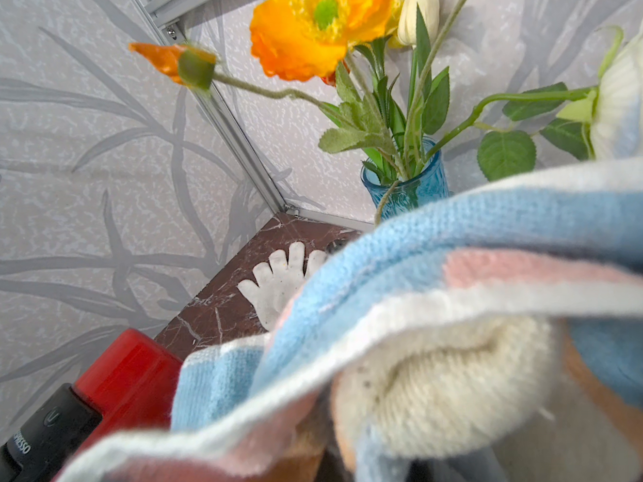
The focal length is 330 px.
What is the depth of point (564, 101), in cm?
19.0
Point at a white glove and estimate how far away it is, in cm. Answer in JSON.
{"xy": [279, 275], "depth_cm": 57.9}
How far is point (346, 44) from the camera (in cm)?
16.0
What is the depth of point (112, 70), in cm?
52.2
